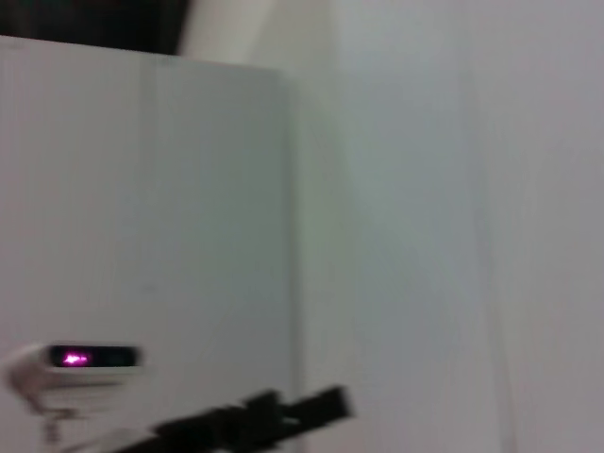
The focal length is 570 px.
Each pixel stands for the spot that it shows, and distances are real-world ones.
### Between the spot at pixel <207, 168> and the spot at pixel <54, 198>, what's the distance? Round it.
10 in.

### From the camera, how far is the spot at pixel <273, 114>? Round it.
45 in.

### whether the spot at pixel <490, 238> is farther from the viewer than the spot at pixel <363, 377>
No.

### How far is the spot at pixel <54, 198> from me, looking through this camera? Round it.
38 in.

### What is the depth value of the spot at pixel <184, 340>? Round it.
38 in.

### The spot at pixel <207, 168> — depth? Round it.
42 in.

